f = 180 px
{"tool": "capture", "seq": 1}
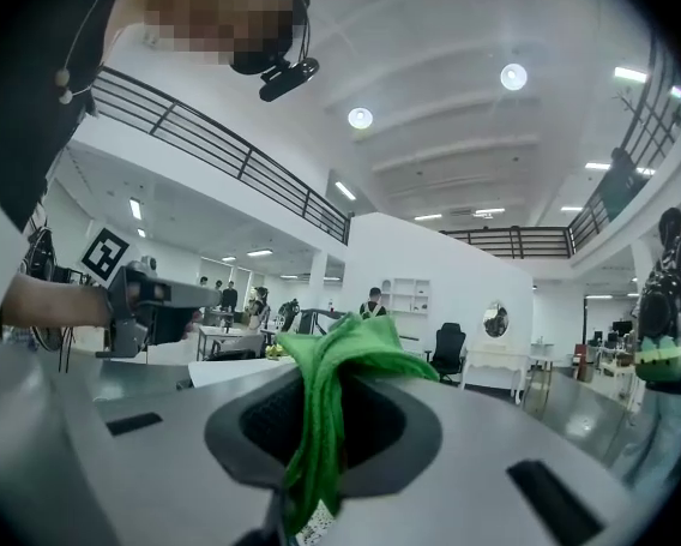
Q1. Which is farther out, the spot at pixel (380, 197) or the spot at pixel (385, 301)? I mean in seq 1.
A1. spot at pixel (380, 197)

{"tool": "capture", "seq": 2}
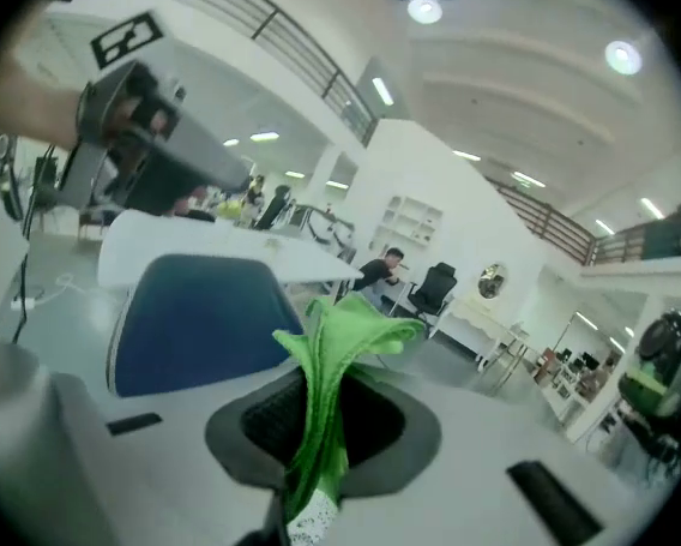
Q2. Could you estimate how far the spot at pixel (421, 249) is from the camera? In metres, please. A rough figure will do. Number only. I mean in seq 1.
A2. 2.9

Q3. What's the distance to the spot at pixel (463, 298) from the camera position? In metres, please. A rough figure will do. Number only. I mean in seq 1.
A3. 2.4

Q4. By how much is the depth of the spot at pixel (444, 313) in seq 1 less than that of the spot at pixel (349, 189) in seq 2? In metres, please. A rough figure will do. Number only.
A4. 0.4

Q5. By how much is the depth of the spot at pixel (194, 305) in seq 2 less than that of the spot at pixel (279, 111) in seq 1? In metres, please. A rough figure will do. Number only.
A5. 2.0

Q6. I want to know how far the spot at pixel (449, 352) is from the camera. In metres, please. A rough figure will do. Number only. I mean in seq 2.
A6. 2.0

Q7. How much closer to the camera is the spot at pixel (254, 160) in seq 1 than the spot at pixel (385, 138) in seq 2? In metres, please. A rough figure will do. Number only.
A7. 0.4

